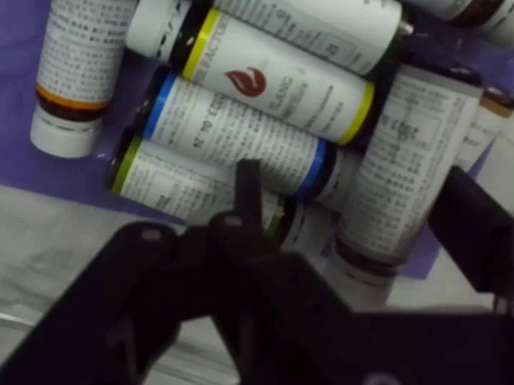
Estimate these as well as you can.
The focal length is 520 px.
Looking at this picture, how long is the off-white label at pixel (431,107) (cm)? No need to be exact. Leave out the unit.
6
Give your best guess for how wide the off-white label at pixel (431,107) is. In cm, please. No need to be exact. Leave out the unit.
2
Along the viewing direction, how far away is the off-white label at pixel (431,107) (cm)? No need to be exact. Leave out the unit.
14
